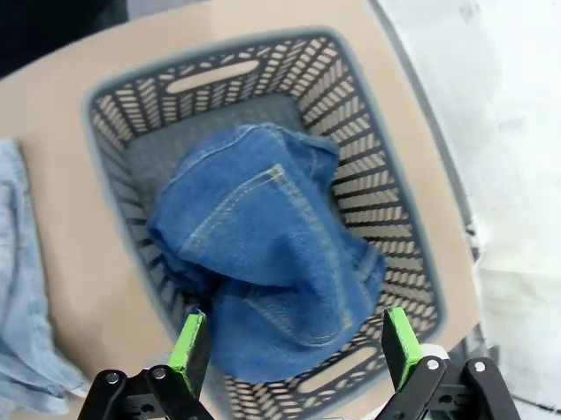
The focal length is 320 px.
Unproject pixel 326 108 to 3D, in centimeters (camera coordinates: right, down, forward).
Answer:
(4.6, -10.2, 30.8)

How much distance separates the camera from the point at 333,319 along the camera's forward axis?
200 millimetres

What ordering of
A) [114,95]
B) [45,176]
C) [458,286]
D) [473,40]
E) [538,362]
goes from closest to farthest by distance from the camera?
[114,95]
[45,176]
[458,286]
[473,40]
[538,362]

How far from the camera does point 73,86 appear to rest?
0.939 feet

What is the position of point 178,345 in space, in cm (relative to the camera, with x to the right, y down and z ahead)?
(-3.9, 5.2, 11.1)

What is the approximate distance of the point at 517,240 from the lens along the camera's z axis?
1.23m

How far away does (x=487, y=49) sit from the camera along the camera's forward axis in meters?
1.03

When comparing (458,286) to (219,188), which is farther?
(458,286)

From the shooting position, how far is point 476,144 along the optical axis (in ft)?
4.25

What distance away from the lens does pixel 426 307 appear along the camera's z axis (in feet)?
0.93

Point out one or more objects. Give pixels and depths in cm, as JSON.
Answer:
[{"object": "darker blue denim bottoms", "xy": [264, 263], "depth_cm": 20.5}]

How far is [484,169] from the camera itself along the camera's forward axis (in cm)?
129.7

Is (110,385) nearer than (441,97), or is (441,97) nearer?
(110,385)

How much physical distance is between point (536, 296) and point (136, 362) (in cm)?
168.5

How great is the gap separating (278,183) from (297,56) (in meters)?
0.14

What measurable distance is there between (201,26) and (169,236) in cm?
26.8

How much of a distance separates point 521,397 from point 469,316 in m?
1.82

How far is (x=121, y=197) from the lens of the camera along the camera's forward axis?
0.21 m
